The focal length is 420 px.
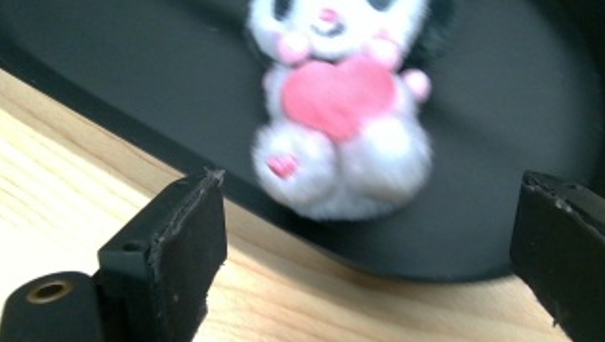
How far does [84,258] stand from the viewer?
15.9cm

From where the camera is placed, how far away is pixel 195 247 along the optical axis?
0.081 meters

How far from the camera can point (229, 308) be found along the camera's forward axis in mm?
151

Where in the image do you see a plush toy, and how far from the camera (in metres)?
(342, 86), 0.114 metres

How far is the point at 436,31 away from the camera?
0.129m

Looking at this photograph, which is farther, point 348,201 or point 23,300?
point 348,201

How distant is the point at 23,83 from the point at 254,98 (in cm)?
9.5

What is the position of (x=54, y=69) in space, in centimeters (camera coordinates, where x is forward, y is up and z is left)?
(17.9, 4.2, 10.2)

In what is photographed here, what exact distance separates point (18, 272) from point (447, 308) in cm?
15.8

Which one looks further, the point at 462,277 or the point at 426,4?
the point at 462,277

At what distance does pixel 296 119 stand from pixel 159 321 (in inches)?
2.59

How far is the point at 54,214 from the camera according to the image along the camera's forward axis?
16.4cm

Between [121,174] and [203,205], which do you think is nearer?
[203,205]

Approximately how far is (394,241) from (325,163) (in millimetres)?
55

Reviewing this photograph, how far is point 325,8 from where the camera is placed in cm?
12.6

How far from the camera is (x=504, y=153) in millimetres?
158

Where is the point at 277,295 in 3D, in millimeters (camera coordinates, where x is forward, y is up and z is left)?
(151, -45, 9)

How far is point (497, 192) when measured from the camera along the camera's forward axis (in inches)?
6.08
